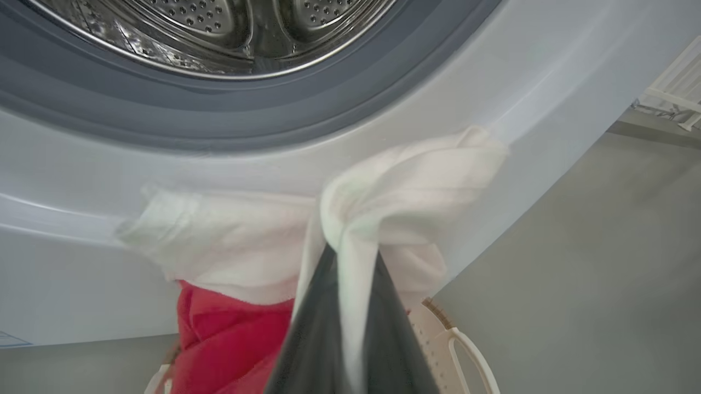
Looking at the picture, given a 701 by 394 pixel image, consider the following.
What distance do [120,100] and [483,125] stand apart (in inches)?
9.06

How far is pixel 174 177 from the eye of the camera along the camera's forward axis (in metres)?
0.17

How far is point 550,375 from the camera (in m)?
0.41

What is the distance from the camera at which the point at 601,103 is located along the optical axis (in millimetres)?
173

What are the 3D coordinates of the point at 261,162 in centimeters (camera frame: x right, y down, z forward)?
(-5.8, -1.7, 17.6)

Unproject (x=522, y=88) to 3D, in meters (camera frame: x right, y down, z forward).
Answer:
(0.106, -0.061, 0.163)

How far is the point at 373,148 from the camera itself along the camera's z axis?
7.22 inches

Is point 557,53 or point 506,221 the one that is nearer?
point 557,53

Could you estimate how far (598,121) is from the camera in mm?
186

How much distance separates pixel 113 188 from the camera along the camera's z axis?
0.542 feet

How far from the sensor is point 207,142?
0.538ft

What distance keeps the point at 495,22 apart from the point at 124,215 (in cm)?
25.9

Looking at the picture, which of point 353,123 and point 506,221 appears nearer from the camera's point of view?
point 353,123

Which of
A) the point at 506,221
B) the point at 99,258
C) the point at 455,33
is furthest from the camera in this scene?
the point at 506,221

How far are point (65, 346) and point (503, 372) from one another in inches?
23.85

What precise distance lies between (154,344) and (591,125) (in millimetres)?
519

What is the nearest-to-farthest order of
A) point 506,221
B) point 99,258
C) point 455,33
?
point 455,33 < point 99,258 < point 506,221

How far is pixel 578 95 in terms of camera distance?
16.3cm

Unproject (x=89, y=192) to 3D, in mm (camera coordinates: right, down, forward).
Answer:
(-166, 3, 163)

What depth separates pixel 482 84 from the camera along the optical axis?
0.16m
